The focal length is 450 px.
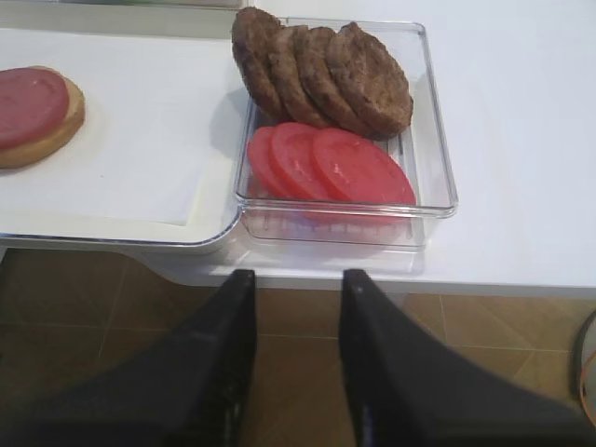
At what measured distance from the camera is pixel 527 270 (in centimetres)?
30.2

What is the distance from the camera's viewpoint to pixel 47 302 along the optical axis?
109.7 cm

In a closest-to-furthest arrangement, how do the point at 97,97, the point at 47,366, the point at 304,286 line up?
the point at 304,286, the point at 97,97, the point at 47,366

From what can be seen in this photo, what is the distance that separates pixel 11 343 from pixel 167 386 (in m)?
1.197

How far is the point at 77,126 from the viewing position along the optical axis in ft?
1.169

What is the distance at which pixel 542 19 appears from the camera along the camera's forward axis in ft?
1.553

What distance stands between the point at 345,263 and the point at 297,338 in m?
0.818

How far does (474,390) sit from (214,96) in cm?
36.2

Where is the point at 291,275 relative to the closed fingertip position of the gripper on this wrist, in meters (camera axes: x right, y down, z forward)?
(-0.005, 0.018, 0.173)

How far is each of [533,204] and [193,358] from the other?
32.2cm

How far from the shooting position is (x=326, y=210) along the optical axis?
0.273m

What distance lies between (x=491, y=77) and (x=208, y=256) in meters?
0.303

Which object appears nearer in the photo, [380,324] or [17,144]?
[380,324]

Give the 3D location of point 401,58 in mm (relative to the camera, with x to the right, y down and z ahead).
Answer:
(88, -132, 399)

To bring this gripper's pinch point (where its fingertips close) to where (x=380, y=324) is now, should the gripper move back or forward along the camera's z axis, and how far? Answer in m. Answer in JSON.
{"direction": "back", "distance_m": 0.035}

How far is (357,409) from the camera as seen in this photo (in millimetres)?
99

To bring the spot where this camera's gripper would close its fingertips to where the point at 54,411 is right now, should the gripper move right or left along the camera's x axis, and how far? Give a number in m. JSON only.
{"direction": "left", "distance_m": 0.029}

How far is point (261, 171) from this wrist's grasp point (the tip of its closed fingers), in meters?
0.169

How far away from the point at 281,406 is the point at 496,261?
31.76 inches

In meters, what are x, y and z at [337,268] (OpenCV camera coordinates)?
(0.024, 0.039, 0.299)

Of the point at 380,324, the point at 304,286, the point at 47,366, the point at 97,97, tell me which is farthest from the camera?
the point at 47,366

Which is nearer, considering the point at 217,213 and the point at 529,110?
the point at 217,213

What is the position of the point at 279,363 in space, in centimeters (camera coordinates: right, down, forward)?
(-4.7, 35.2, 104.1)

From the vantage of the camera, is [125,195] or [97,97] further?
[97,97]

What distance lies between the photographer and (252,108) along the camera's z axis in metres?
0.337

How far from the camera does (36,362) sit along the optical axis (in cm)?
101.2

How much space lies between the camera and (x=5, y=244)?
0.285 meters
